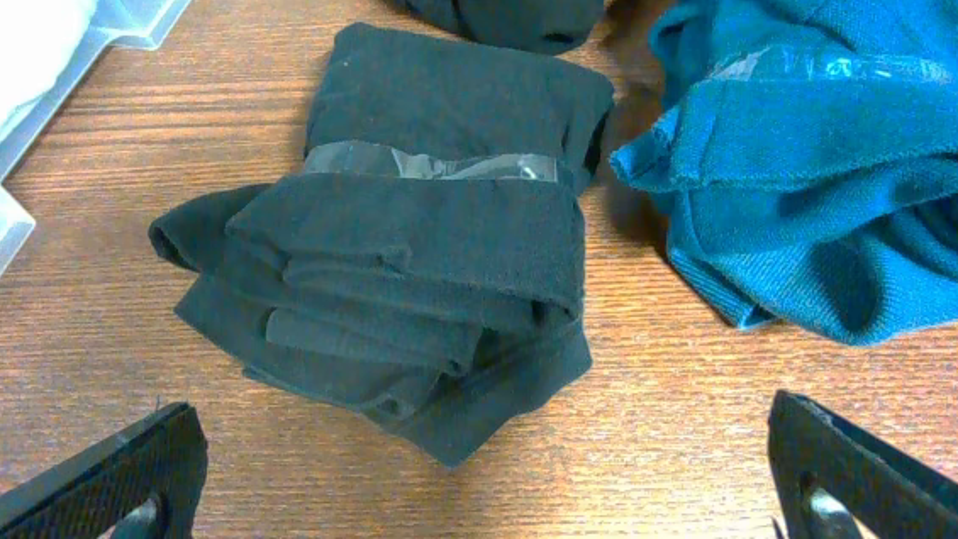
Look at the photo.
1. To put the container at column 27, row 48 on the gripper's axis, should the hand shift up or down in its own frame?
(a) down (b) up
(b)
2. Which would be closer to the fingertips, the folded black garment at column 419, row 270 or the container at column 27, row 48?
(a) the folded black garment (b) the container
(a)
